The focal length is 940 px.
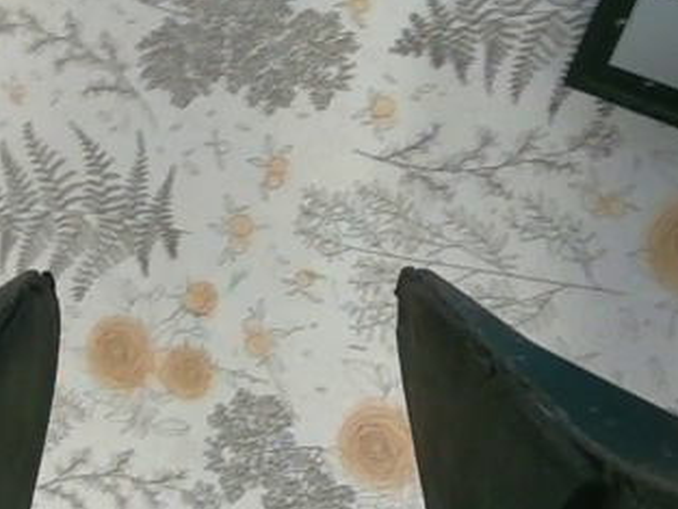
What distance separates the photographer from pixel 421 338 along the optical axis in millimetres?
133

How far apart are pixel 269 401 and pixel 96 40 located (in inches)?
8.53

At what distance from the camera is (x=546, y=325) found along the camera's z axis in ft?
1.458

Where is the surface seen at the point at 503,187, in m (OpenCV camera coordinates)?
(0.075, -0.032, 0.446)

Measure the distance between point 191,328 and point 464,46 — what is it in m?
0.199

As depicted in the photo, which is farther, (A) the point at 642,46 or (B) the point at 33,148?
(B) the point at 33,148

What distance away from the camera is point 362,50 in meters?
0.461

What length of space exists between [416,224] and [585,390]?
1.183ft

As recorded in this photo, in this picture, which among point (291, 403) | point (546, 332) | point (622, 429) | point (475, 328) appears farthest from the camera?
point (291, 403)

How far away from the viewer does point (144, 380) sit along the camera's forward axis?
1.639ft

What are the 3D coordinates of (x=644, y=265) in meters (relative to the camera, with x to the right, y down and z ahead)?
(0.133, 0.004, 0.432)

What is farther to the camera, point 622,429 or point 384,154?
point 384,154

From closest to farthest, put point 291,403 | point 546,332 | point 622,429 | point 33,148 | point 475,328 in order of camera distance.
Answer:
point 622,429 < point 475,328 < point 546,332 < point 291,403 < point 33,148

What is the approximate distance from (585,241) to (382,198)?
0.312 feet

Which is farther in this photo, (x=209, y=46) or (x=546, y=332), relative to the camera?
(x=209, y=46)

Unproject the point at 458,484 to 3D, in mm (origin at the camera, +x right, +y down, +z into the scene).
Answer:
(13, 26, 114)

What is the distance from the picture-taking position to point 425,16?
1.484 ft

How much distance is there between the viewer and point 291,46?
1.544 ft

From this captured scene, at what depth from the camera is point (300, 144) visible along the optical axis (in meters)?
0.472

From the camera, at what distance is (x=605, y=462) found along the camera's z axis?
0.250ft

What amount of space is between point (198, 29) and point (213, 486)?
238 mm

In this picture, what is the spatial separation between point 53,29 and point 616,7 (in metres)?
0.297

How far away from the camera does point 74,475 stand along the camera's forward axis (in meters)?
0.513
